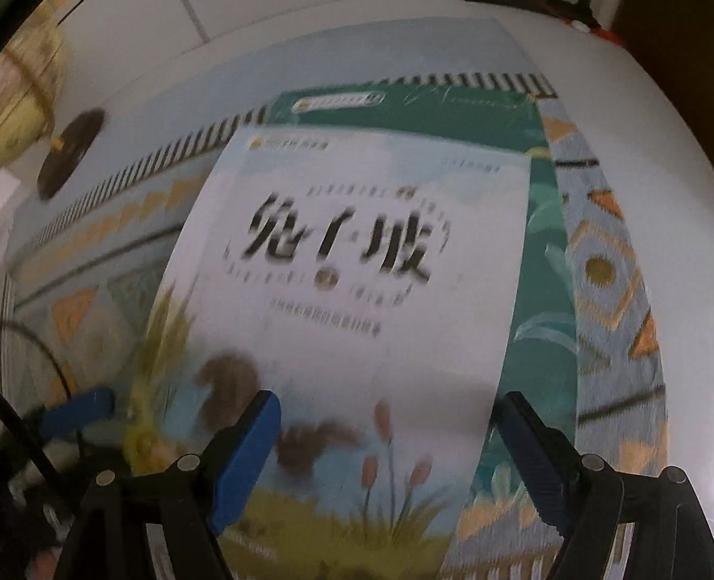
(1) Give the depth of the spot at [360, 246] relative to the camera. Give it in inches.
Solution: about 6.2 inches
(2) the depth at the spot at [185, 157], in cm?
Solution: about 23.2 centimetres
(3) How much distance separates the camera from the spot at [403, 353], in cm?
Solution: about 13.5 centimetres
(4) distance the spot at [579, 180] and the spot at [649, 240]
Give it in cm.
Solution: about 6.4 centimetres
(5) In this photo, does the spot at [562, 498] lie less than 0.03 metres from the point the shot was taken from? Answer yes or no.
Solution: no
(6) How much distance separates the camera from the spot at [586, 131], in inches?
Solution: about 6.9 inches
